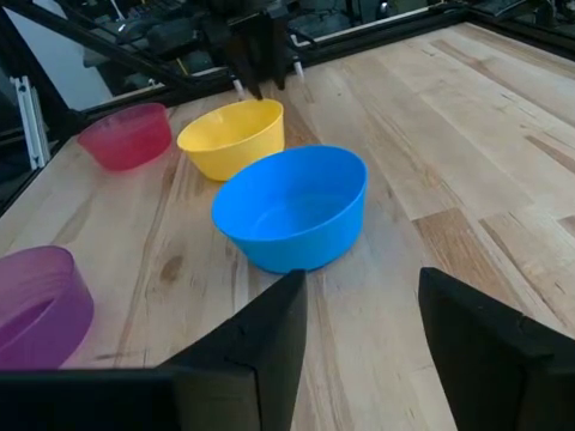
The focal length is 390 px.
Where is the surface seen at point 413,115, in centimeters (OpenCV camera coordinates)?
(14.5, -11.4, 43.3)

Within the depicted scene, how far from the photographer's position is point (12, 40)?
0.608m

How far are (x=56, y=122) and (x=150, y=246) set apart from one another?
1.483 feet

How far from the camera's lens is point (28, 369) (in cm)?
27.0

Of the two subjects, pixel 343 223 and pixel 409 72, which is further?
pixel 409 72

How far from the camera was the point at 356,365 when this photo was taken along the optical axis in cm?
21.5

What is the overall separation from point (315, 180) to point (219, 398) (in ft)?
1.006

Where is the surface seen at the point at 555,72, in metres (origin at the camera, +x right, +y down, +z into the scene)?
(0.310, -0.167, 0.419)

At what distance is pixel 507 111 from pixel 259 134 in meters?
0.255

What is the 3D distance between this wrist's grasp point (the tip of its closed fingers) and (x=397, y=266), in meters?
0.166

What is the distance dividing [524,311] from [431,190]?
13.3cm

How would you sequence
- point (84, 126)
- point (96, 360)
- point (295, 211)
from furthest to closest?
1. point (84, 126)
2. point (295, 211)
3. point (96, 360)

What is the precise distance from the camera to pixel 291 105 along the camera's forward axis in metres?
0.554

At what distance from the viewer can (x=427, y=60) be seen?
0.559 metres

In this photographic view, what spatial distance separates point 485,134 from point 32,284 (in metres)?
0.423

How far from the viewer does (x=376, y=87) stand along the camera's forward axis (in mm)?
524

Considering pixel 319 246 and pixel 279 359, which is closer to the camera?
pixel 279 359

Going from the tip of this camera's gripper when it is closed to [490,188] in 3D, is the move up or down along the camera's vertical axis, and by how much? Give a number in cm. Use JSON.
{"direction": "up", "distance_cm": 4.1}

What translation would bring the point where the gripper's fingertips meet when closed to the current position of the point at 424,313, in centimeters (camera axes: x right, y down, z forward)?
(1.3, 0.6, -0.9)

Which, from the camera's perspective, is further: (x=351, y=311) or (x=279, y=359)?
(x=351, y=311)

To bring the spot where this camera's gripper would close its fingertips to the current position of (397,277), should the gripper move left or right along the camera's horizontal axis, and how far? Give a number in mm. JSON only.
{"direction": "right", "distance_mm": 51}

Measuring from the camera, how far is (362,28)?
729 mm

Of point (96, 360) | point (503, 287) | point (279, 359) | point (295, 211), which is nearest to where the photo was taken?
point (279, 359)

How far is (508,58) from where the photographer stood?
48.8 centimetres

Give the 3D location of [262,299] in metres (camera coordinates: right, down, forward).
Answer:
(-0.005, 0.018, 0.085)

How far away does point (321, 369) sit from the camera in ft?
0.725

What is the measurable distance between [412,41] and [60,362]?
2.127ft
